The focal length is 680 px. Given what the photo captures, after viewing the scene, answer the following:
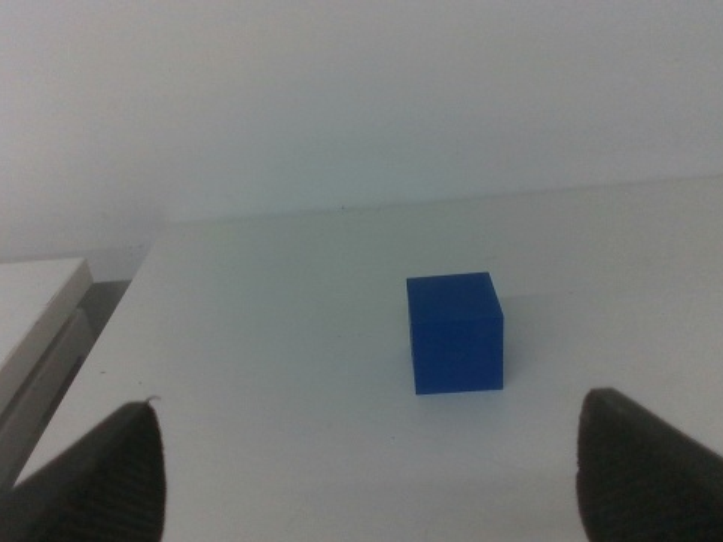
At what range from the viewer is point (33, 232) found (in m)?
0.656

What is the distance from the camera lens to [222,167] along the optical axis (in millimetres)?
619

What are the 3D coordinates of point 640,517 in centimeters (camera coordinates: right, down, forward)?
(3.9, 3.5, 9.6)

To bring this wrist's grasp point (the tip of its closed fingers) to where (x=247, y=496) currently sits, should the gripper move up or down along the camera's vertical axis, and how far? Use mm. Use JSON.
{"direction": "down", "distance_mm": 86}

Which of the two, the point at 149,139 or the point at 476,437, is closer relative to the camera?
the point at 476,437

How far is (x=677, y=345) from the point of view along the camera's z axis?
0.414 meters

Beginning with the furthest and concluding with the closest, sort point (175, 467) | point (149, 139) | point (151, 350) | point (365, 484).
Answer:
point (149, 139) → point (151, 350) → point (175, 467) → point (365, 484)

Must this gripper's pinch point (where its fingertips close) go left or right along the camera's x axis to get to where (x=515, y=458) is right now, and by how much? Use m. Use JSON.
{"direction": "right", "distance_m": 0.077}

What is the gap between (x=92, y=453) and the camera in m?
0.095

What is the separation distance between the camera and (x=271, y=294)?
52.0 centimetres

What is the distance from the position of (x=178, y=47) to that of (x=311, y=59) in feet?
0.362

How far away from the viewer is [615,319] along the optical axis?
1.452ft

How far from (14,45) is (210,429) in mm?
386

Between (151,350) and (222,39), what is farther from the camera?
(222,39)

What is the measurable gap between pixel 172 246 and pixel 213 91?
0.142 m

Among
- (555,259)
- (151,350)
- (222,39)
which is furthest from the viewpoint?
(222,39)

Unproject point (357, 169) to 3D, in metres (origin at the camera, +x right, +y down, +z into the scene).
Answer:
(-0.003, -0.092, 0.619)

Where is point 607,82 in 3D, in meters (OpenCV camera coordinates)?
(0.207, -0.159, 0.578)

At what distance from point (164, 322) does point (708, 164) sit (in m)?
0.486

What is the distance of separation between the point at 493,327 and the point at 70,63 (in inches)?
16.90

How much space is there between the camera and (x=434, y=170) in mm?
619

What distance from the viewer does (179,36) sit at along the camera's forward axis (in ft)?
1.846

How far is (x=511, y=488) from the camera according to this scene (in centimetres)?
33.5

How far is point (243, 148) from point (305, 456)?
1.079 ft

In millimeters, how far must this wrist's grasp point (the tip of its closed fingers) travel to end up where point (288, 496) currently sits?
246

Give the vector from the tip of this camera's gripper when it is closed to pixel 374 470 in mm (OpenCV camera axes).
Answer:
(4, 75, 236)

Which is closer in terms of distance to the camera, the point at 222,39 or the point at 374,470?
the point at 374,470
